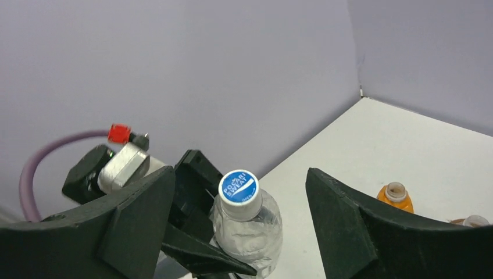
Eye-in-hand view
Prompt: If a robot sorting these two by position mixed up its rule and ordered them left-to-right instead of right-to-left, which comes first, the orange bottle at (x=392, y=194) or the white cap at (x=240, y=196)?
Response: The white cap

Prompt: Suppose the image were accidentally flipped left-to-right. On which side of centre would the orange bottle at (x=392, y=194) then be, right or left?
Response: Left

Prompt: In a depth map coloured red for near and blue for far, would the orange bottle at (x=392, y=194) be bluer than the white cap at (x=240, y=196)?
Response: Yes

